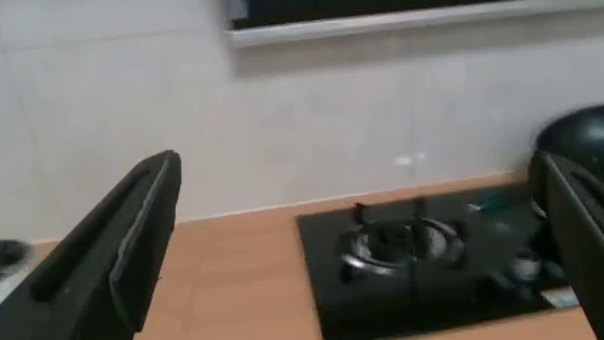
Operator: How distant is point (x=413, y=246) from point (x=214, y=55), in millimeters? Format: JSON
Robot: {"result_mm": 511}
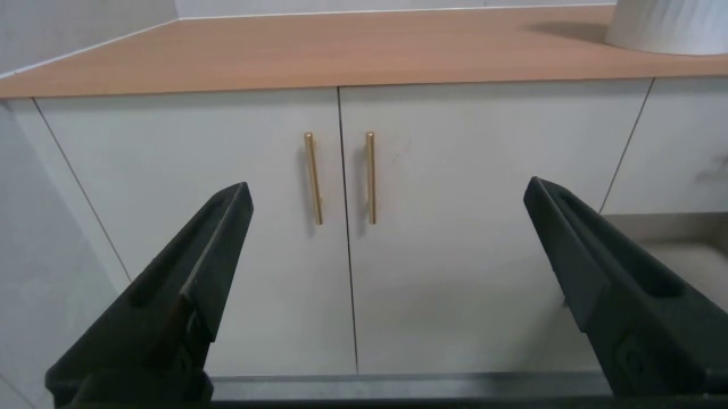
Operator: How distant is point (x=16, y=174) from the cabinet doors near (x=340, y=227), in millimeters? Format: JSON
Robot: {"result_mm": 427}
